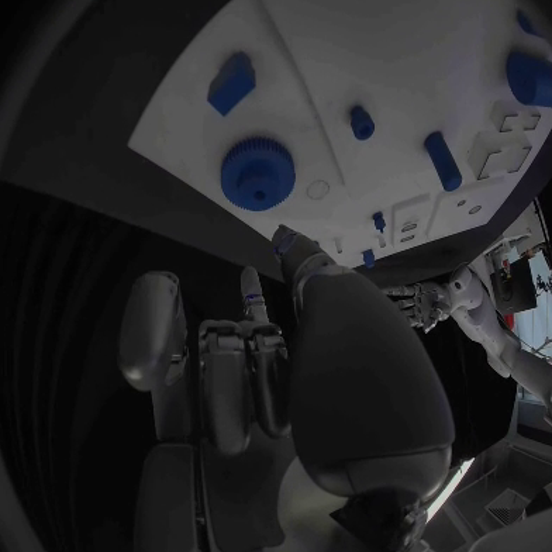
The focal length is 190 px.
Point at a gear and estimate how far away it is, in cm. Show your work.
Pixel: (256, 172)
Edges: (257, 137), (257, 210)
Size in pixels = 210 - 137 = 73 px
Real size ~ 5.1 cm
Depth = focal length * real size / size in pixels = 190 * 5.1 / 73 = 13.3 cm
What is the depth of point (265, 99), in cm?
9.1
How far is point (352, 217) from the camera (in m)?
0.226
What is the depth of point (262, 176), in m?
0.125
